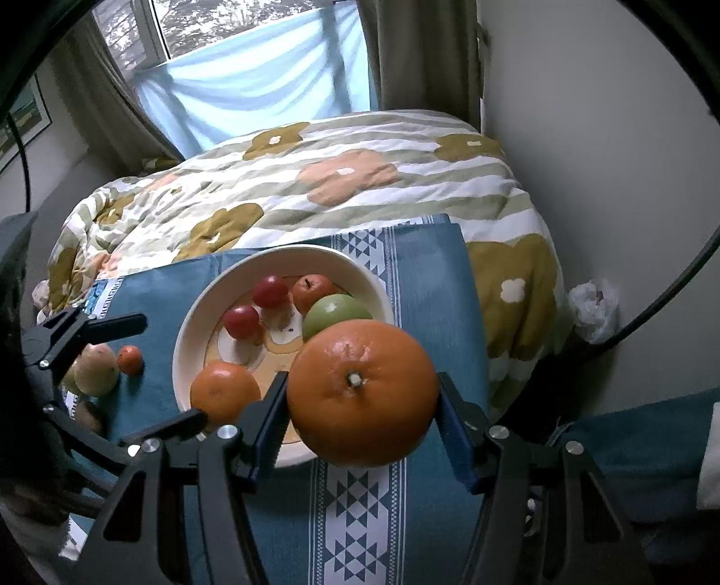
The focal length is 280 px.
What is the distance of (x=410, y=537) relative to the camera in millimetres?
142

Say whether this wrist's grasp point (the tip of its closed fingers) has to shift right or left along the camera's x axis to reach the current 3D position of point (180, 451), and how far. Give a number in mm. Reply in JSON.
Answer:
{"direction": "left", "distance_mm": 58}

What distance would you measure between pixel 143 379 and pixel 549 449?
0.361 meters

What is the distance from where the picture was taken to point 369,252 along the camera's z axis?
0.941 feet

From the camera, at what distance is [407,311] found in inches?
9.45

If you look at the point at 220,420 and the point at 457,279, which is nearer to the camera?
the point at 220,420

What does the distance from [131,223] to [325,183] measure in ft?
2.865

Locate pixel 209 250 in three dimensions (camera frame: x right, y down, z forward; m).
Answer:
(-0.397, -0.148, 0.636)

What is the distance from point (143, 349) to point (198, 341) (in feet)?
0.384

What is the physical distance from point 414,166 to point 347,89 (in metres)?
0.849

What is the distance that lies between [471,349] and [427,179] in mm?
584

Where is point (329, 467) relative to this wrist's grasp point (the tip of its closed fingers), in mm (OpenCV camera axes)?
(-25, 84, 52)

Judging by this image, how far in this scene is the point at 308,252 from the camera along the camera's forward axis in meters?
0.258

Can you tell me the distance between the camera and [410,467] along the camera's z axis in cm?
17.3

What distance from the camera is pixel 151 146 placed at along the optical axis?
1.083 metres

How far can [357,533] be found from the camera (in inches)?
5.92

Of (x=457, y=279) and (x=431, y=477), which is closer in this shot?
(x=431, y=477)

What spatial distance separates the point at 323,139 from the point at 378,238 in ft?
2.568

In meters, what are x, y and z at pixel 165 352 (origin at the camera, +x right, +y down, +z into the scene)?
(-0.223, 0.051, 0.256)

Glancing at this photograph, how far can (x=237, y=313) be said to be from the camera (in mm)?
231

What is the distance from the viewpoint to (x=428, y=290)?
0.247m

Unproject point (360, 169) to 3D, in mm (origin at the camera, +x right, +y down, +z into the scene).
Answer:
(0, -390, 713)

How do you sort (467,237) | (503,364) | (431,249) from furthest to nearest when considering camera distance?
(467,237) → (503,364) → (431,249)

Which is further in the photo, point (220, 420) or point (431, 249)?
point (431, 249)

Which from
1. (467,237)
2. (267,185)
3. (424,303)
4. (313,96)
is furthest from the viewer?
(313,96)

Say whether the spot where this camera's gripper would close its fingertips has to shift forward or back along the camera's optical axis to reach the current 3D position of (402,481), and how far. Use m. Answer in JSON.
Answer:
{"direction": "forward", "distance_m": 0.039}

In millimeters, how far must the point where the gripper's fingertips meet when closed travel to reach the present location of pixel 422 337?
107
